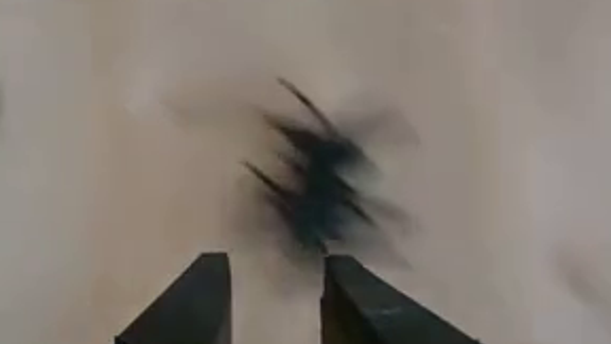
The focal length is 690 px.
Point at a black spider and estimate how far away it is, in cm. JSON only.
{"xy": [315, 198], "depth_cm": 14.8}
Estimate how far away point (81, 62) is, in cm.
16.5
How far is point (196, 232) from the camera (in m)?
0.147
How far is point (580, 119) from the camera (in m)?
0.152
